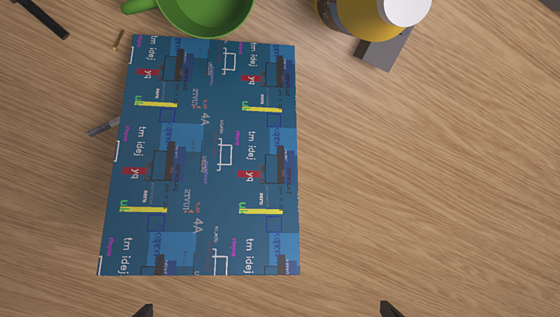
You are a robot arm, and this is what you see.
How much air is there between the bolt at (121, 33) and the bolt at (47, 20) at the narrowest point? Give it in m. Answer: approx. 0.037 m
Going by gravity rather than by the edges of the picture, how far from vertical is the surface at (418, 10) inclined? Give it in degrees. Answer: approx. 90 deg
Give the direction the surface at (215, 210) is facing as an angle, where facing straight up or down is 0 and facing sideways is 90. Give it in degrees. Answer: approx. 42 deg
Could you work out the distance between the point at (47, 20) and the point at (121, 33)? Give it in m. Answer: approx. 0.064 m
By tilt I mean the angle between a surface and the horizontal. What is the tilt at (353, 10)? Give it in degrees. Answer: approx. 64 deg
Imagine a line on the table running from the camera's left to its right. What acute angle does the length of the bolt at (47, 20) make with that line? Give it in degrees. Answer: approx. 46 deg
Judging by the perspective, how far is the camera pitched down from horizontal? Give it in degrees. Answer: approx. 66 deg
